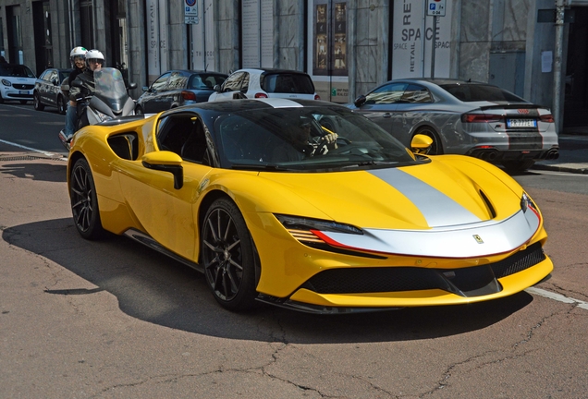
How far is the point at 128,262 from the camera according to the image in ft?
21.2

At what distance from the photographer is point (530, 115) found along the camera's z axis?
39.8 ft

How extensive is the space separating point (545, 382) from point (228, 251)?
203cm

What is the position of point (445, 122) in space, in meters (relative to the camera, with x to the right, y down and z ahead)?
(2.31, -1.18, 12.33)

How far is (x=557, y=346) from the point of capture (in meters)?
4.43

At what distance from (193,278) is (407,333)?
1.92 m

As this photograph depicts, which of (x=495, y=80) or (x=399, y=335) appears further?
(x=495, y=80)

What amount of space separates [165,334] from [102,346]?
38cm

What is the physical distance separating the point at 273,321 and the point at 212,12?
26.0m

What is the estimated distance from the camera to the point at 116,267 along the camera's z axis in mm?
6316

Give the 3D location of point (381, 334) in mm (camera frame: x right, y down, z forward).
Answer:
(502, 778, 4633)

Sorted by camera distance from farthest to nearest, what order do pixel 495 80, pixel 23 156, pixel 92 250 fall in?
1. pixel 495 80
2. pixel 23 156
3. pixel 92 250

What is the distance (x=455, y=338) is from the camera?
4551 mm

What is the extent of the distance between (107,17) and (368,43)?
18401mm

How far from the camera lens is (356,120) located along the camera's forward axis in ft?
20.2

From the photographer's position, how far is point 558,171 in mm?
13219

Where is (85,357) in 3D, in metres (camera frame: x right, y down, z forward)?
(-1.13, 0.86, 4.36)

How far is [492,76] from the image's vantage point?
18.8 m

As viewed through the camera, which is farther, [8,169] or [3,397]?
[8,169]

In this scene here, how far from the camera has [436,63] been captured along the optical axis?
20984mm

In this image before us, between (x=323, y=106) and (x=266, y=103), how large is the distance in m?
0.44

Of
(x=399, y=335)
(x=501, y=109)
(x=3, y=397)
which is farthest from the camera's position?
(x=501, y=109)

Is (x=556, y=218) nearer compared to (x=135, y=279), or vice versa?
(x=135, y=279)
